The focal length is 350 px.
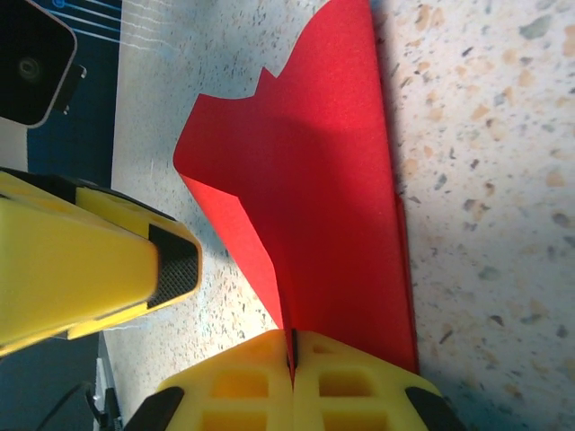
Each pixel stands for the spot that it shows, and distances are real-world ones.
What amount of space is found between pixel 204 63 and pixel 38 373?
69.4 cm

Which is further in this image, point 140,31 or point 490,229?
point 140,31

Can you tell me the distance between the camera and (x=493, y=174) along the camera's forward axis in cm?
6.4

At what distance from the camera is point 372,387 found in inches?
2.62

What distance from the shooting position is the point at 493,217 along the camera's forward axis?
64 millimetres

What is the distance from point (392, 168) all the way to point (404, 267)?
0.078 ft

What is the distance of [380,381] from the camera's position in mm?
65

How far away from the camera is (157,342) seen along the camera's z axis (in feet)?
0.911

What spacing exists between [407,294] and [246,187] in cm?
7.8

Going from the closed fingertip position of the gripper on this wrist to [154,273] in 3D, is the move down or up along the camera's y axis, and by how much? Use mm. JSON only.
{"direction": "up", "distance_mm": 20}

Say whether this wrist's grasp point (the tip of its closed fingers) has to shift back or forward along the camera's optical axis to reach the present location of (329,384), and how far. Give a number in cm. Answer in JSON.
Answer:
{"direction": "back", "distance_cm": 2.3}

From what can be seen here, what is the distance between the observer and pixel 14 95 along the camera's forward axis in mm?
130

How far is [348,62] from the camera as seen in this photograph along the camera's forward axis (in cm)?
9.3

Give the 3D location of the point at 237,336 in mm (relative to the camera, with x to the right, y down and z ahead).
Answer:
(-22, 51, 154)

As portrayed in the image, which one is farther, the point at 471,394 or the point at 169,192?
the point at 169,192

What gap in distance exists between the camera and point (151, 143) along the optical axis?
32.9 centimetres

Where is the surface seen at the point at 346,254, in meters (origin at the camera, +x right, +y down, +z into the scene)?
(0.015, 0.009, 0.092)

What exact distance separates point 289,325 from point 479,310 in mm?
47

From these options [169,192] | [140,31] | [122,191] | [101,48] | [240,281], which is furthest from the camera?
[101,48]

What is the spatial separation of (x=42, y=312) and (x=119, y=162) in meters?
0.503

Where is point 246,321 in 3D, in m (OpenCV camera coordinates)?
(-0.018, 0.043, 0.147)

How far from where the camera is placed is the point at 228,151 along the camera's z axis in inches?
5.89

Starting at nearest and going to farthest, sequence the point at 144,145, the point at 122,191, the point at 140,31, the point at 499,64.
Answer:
the point at 499,64 → the point at 144,145 → the point at 140,31 → the point at 122,191

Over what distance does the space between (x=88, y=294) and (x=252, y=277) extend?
0.061 m

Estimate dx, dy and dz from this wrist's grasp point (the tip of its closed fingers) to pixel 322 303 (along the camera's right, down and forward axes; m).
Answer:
(0.008, -0.011, 0.006)

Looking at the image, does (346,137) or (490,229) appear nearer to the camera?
(490,229)

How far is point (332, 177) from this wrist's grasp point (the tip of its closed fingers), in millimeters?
47
